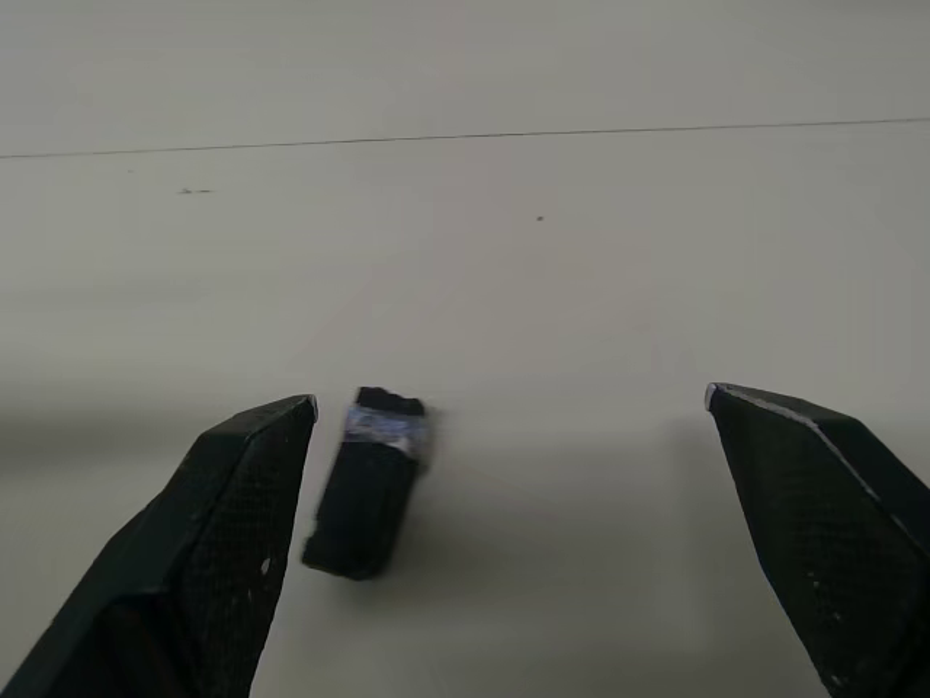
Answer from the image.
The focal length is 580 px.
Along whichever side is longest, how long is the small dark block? About 0.036m.
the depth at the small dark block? About 0.108m.
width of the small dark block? About 0.016m.
